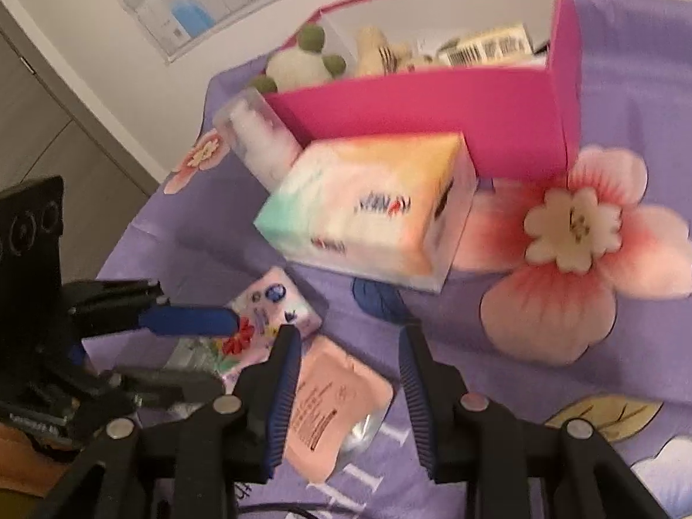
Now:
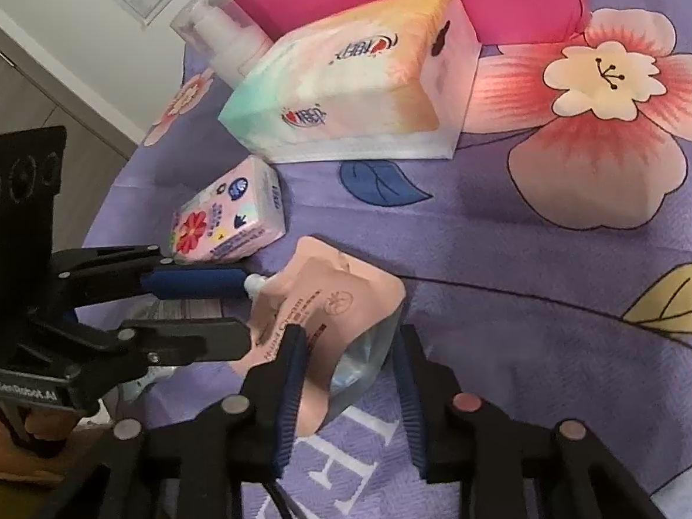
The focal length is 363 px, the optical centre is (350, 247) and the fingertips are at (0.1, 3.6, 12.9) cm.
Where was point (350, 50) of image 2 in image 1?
[371, 201]
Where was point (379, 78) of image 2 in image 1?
[392, 239]
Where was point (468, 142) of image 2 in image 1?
[454, 278]
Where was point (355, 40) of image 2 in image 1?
[376, 191]
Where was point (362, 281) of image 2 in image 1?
[362, 379]
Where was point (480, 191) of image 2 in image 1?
[456, 324]
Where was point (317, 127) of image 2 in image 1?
[338, 254]
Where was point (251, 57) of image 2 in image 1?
[282, 162]
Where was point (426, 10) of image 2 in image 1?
[436, 173]
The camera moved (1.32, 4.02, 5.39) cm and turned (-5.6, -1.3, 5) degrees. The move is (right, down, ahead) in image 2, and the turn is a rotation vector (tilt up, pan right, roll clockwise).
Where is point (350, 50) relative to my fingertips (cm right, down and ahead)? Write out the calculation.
Match in image 1: (371, 201)
Lens distortion: too large to triangulate
Depth by eye ≈ 14.1 cm
Right of the camera ≈ 0.0 cm
Down from the camera ≈ -8.6 cm
Offset = (right, down, depth) - fingertips = (0.0, -8.6, 14.1) - (0.1, 3.6, 12.9) = (-0.1, -12.2, 1.2) cm
If I closed now, would that point be between the fingertips? no
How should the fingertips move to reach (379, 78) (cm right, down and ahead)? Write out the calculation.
Match in image 1: (392, 239)
Lens distortion: too large to triangulate
Depth by eye ≈ 12.6 cm
Right of the camera ≈ 1.1 cm
Down from the camera ≈ -6.4 cm
Offset = (right, down, depth) - fingertips = (1.1, -6.4, 12.6) - (0.1, 3.6, 12.9) = (1.0, -10.0, -0.3) cm
If I closed now, would that point be between the fingertips? no
